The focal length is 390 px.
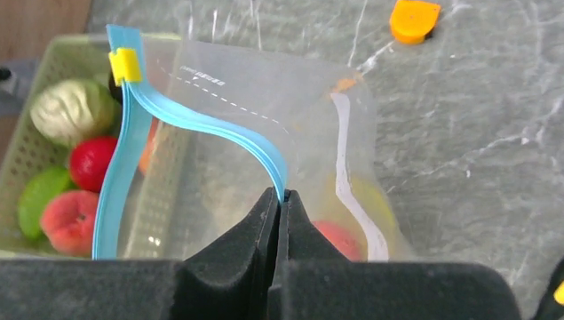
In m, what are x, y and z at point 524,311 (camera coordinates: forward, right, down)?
(0.379, 0.243, 0.152)

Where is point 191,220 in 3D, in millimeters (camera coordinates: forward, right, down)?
(497, -115, 77)

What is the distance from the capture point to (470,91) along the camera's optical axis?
45.7cm

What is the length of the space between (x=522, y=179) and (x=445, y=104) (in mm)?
120

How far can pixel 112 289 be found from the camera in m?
0.032

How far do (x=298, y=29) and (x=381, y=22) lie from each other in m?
0.115

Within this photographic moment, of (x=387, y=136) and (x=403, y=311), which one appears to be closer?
(x=403, y=311)

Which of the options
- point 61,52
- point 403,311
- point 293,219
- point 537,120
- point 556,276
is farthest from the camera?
point 61,52

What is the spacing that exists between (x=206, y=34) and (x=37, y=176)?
0.302 metres

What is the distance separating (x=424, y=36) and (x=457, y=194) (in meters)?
0.204

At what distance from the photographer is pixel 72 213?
1.509 feet

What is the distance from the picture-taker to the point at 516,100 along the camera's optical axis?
0.441 meters

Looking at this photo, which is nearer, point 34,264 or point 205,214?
point 34,264

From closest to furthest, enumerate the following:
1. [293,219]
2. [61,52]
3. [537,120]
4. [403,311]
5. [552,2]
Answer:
[403,311]
[293,219]
[537,120]
[552,2]
[61,52]

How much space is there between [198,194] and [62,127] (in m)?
0.185

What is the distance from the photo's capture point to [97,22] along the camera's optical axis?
644 millimetres

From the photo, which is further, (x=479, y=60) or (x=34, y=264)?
(x=479, y=60)

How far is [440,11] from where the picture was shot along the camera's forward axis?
49.8cm

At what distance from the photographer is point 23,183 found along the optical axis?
51.2cm

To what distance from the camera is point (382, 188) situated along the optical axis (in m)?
0.449

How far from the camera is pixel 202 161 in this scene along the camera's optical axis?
1.700 feet

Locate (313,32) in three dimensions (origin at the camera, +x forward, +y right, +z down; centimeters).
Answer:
(53.6, 4.4, -17.9)

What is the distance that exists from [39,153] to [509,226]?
1.942ft
